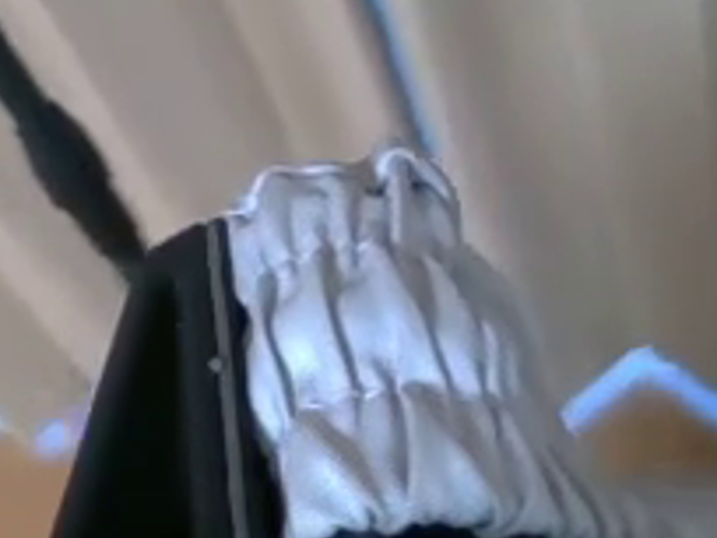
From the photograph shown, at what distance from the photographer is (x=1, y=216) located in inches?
40.95

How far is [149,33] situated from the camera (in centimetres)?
86.8

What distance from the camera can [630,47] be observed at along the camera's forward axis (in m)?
0.867

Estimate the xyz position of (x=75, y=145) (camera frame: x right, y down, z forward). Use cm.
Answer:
(-13.4, -5.9, 53.0)

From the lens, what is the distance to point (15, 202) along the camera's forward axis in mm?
1018

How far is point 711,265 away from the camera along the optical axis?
3.508 feet

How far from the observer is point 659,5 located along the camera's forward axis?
823 mm

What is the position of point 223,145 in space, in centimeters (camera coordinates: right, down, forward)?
(-11.9, -10.7, 98.8)

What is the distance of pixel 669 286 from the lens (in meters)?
1.114

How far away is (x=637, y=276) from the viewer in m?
1.121

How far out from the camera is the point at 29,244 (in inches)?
42.28
